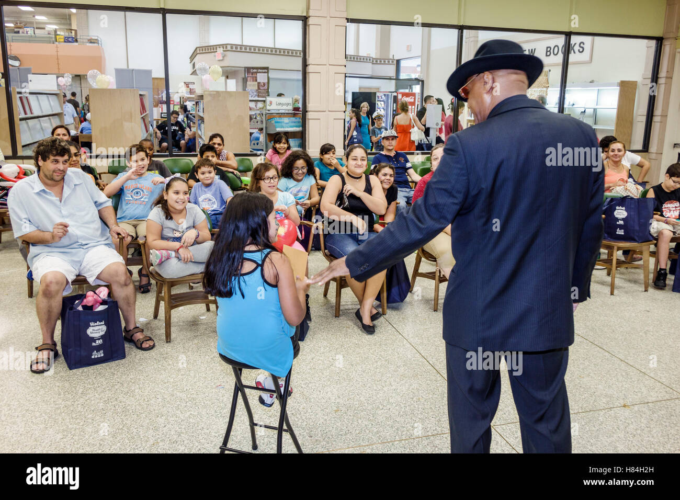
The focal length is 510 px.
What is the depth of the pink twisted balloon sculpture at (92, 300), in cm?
308.0
